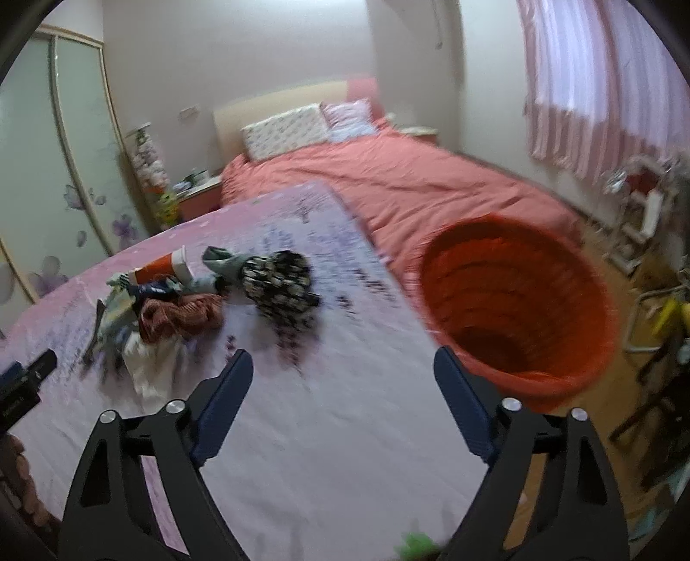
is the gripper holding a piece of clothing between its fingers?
no, there's nothing between the fingers.

Would you say the spot at pixel (503,205) sits under 40cm away from the camera?
no

i need the depth for the spot at pixel (238,162)
A rough figure will do.
178cm

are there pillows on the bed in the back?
yes, there are pillows at the head of the bed.

How much distance separates the camera from the spot at pixel (545,214)? A rough figure will do.
78cm

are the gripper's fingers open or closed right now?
wide open

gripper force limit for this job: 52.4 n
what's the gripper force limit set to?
52.4 n

From where this photo was taken, how far away is the orange basket at (517,302)? A rough figure will do.
37cm

